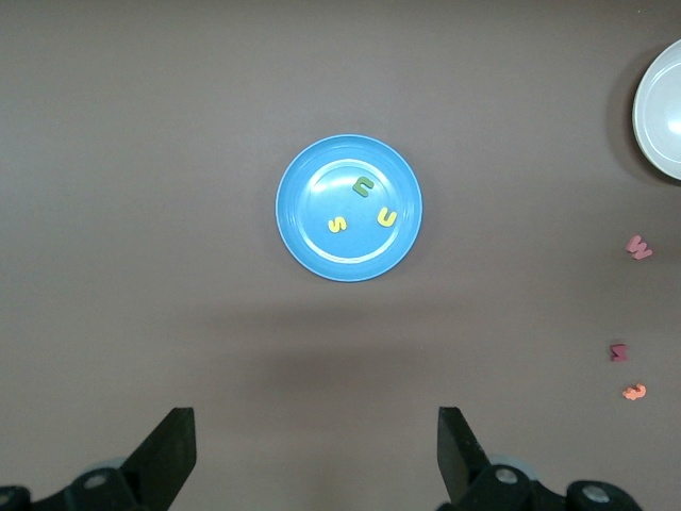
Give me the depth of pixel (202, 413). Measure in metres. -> I'd say 0.611 m.
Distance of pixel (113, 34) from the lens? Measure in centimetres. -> It's 54.9 cm away.
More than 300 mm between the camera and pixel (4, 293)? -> Yes.
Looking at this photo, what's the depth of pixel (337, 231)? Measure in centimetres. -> Estimated at 57.7 cm.
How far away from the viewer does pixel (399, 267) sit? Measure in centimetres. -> Around 59.1 cm.
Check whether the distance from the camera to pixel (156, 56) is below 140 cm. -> Yes.
